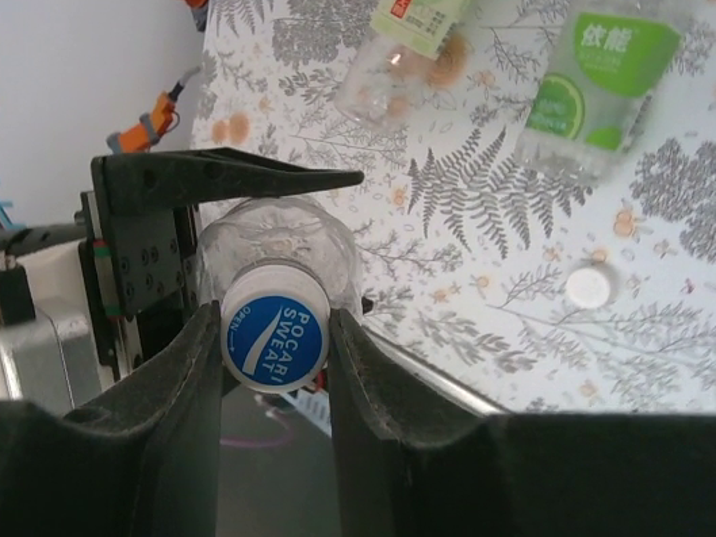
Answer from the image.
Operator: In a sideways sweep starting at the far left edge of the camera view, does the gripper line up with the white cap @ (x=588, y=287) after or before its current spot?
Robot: After.
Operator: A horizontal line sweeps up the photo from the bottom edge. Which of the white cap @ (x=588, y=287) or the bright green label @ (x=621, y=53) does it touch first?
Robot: The white cap.
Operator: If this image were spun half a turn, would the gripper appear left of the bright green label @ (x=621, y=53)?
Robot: No.
